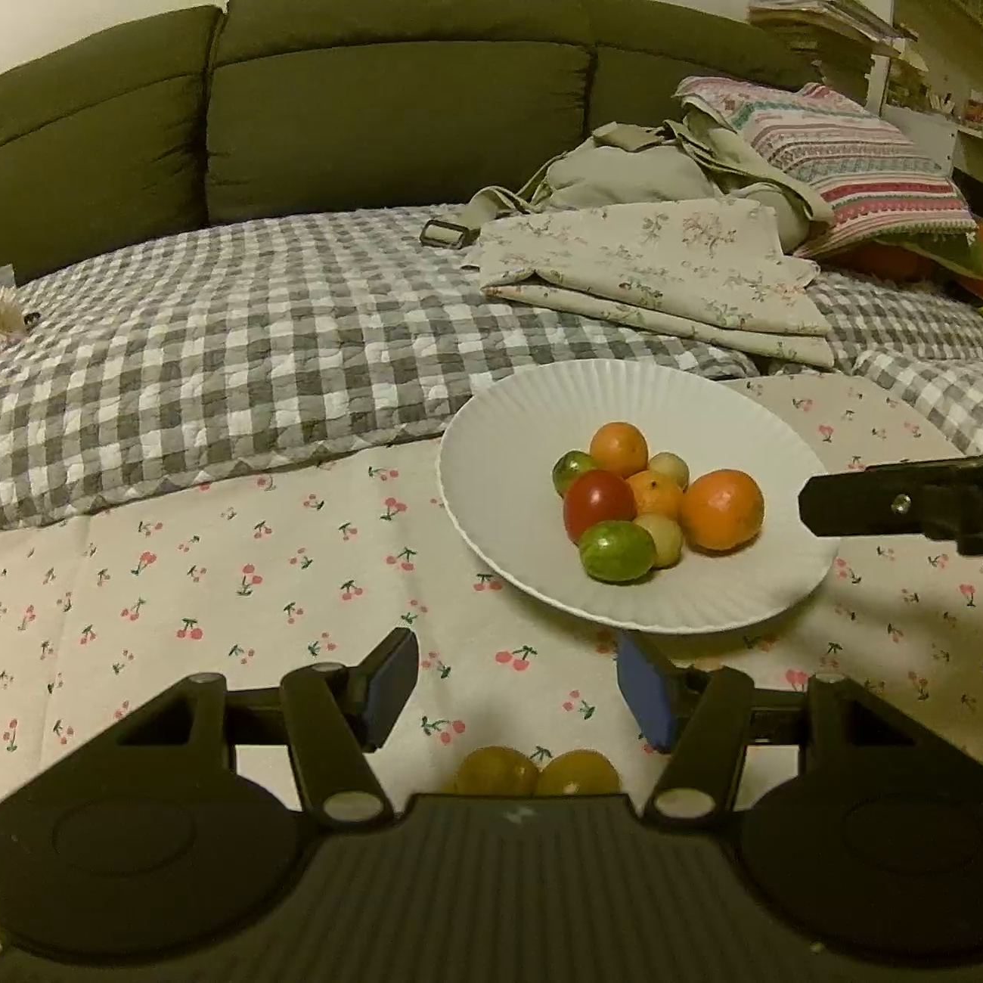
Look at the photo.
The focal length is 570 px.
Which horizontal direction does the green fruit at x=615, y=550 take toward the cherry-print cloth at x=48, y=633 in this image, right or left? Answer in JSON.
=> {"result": "left"}
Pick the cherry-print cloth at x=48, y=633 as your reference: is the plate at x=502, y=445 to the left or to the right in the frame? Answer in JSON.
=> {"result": "right"}
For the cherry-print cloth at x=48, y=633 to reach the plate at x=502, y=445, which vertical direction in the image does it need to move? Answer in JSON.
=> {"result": "up"}
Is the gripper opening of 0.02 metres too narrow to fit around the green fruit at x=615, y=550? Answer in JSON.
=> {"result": true}
